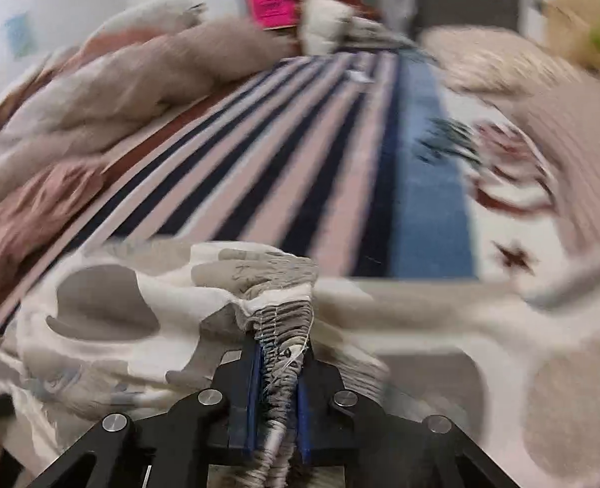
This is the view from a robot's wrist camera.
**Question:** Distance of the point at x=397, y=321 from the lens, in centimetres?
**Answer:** 17.5 cm

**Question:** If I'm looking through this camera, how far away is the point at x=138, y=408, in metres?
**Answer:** 0.119 m

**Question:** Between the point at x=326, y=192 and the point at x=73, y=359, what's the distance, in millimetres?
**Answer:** 254 mm

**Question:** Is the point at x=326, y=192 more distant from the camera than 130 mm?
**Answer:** yes

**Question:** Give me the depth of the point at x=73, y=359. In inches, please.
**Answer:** 5.2 in

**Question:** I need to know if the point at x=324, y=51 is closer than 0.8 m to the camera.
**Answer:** no

